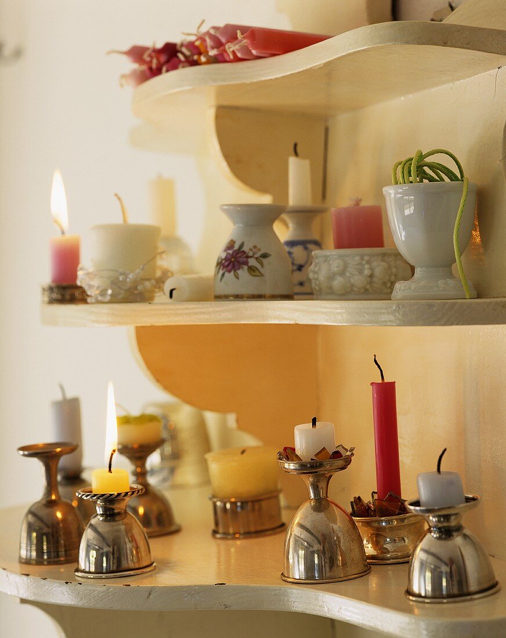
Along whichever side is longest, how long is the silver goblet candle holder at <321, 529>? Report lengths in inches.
2.7 inches.
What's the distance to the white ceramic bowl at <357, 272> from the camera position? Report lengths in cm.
It's about 73.7 centimeters away.
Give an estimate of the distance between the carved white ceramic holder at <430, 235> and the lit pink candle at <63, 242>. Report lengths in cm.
About 28.4 centimeters, straight-line.
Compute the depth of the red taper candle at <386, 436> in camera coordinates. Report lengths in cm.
Depth: 77.8 centimeters.
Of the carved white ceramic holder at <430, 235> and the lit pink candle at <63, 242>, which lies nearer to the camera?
The carved white ceramic holder is nearer.
